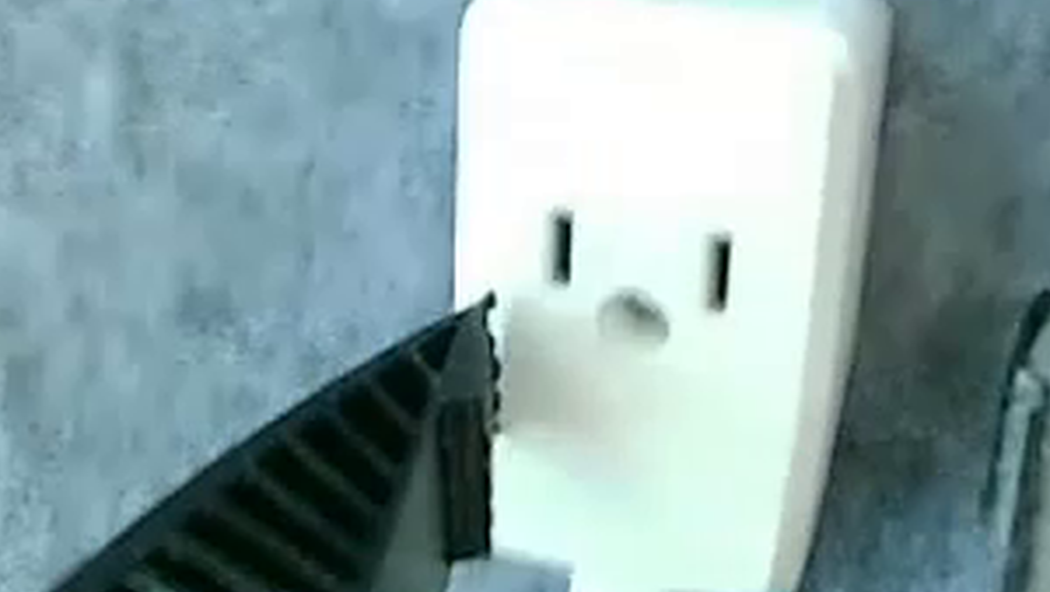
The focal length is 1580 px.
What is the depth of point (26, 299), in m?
0.153
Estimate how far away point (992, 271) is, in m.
0.125
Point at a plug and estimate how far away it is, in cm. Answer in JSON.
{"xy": [663, 106], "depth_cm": 11.6}
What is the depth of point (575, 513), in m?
0.127
